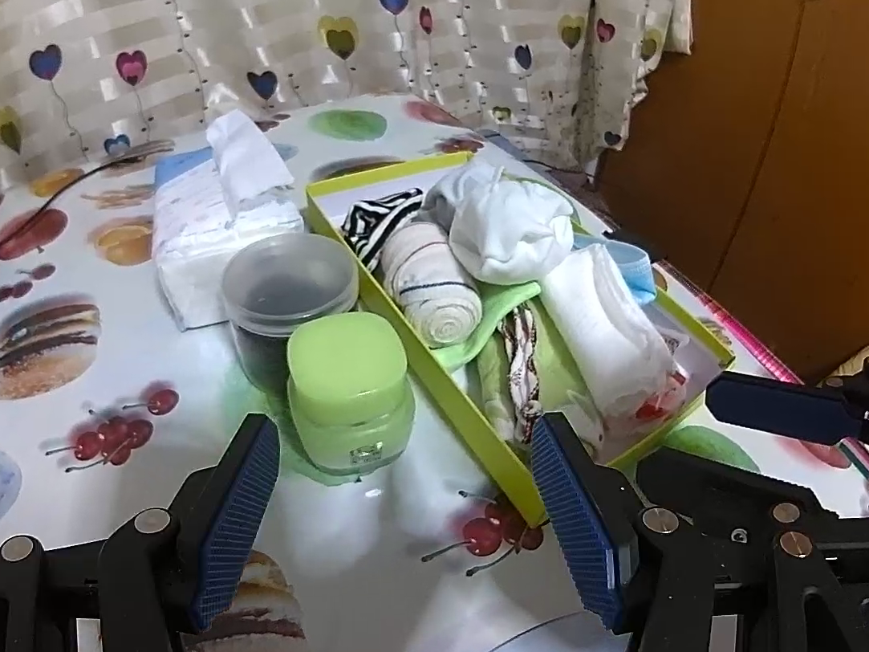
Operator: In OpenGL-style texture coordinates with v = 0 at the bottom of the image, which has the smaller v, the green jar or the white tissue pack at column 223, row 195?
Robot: the green jar
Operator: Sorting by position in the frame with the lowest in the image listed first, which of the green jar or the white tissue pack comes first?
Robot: the green jar
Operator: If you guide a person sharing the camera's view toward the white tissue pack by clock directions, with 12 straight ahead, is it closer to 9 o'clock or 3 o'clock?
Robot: 9 o'clock
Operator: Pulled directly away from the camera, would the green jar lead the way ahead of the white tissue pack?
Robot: no
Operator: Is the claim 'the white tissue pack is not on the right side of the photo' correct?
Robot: yes
